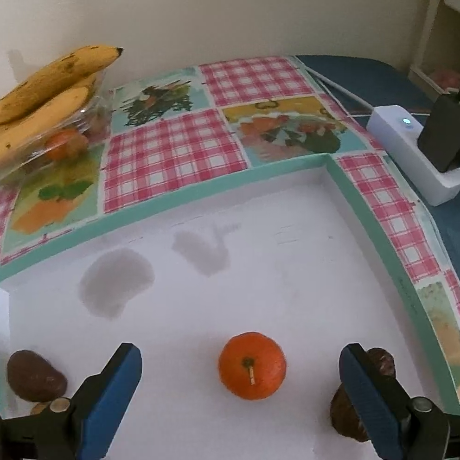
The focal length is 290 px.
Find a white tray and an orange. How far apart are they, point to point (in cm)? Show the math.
White tray: at (279, 258), depth ≈ 18.2 cm
Orange: at (251, 360), depth ≈ 13.1 cm
Gap in the image plane ≈ 5.5 cm
Depth gap = 18.2 − 13.1 = 5.1 cm
Distance = √(gap in the image plane² + depth gap²) = √(5.5² + 5.1²) = 7.5 cm
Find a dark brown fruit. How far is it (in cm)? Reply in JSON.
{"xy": [35, 380], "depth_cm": 13.1}
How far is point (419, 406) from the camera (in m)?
0.065
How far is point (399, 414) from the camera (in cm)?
6.4
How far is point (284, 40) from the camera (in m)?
0.301
